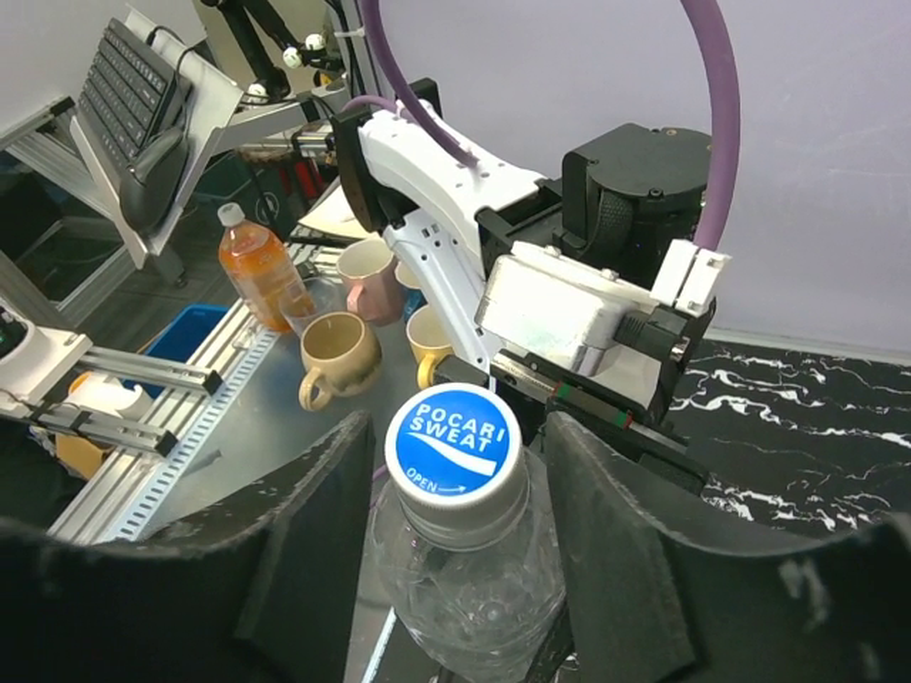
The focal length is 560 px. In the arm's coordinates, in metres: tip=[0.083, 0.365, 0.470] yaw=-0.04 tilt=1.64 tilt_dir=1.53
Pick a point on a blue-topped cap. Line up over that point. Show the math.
Blue-topped cap: pixel (453, 453)
Spot straight below the gripper: below the image
Error right in the image ≈ 0.003 m
Error up in the image ≈ -0.025 m, after correcting for the viewing angle (in raw pixels, the point is above the landing spot)
Image right, in the arm's axes = (cos(yaw), sin(yaw)) = (cos(-0.04), sin(-0.04)) = (0.999, -0.040)
Image up, in the arm's axes = (-sin(yaw), cos(yaw)) = (0.040, 0.999)
Move = error right * image right + error up * image up = 0.003 * (0.999, -0.040) + (-0.025) * (0.040, 0.999) = (0.002, -0.025) m
New position = tip + move = (0.083, 0.365) + (0.002, -0.025) = (0.085, 0.340) m
Length of the move = sqrt(0.002^2 + (-0.025)^2) = 0.025 m
Lined up before the move (within 0.02 m)? 0.025 >= 0.02, so no
